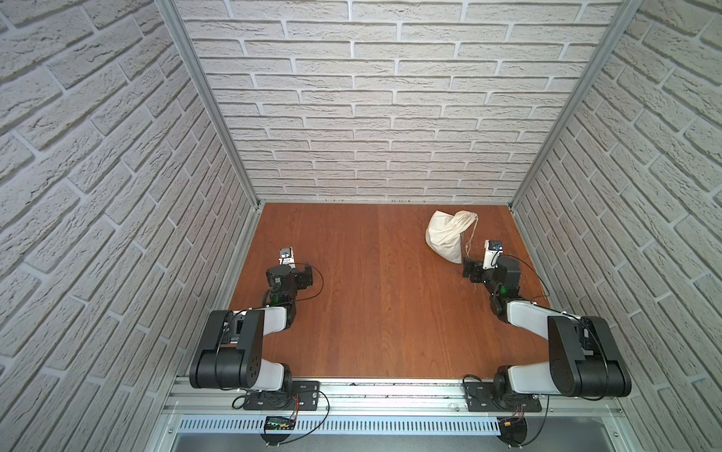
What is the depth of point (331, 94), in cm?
89.6
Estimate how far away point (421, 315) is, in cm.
90.8
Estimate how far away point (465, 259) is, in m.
0.867
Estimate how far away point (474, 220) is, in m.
0.948
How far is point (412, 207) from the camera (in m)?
1.229
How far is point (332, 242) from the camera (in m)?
1.089
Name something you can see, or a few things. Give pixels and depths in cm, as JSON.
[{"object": "cream cloth soil bag", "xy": [443, 234], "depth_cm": 96.1}]
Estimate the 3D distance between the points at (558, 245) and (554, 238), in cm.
3.1
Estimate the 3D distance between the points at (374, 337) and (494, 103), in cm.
86.3
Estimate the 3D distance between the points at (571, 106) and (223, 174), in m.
1.231
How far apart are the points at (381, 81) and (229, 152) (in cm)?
62.2
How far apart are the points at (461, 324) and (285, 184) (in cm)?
89.7
